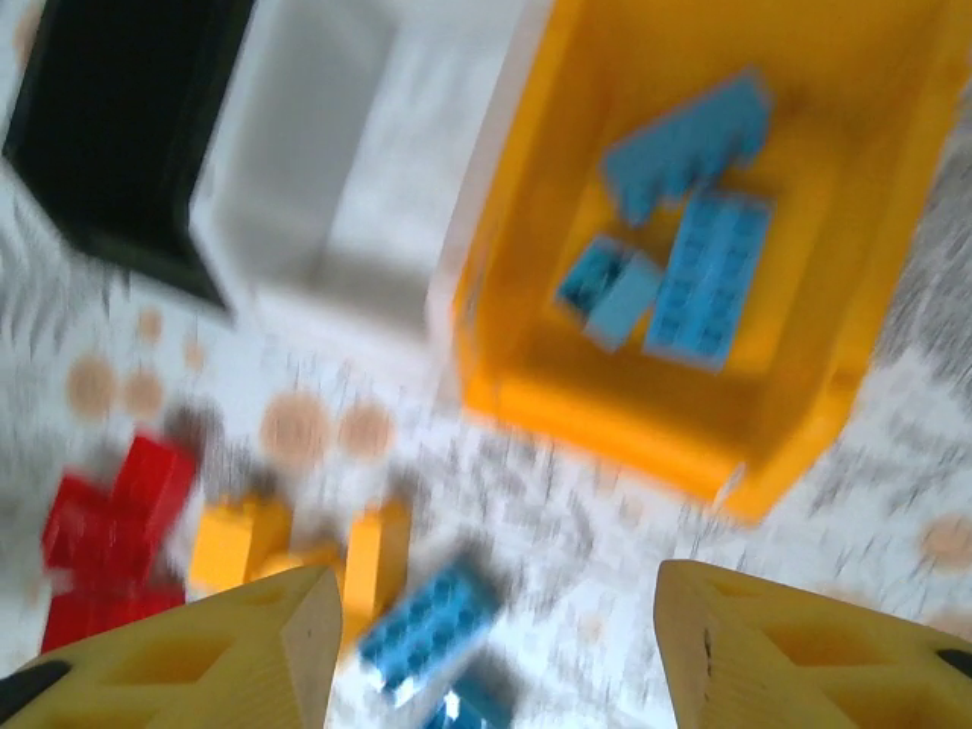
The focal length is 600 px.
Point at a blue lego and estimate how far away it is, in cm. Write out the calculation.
Location: (723, 227)
Endpoints: (682, 361), (734, 193)
Span in pixels = √((734 - 682)² + (361 - 193)²) = 176 px
True span ≈ 6.8 cm
Distance from the camera = focal length × true span / span in pixels = 600 × 6.8 / 176 = 23.2 cm
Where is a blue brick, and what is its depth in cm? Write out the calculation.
Location: (433, 623)
Endpoints: (372, 680), (482, 580)
Span in pixels = √((482 - 372)² + (680 - 580)²) = 149 px
True span ≈ 6.8 cm
Distance from the camera = focal length × true span / span in pixels = 600 × 6.8 / 149 = 27.4 cm
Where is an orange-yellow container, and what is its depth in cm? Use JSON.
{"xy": [866, 76], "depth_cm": 20.9}
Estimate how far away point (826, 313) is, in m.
0.187
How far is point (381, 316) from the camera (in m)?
0.263
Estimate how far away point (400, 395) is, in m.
0.292
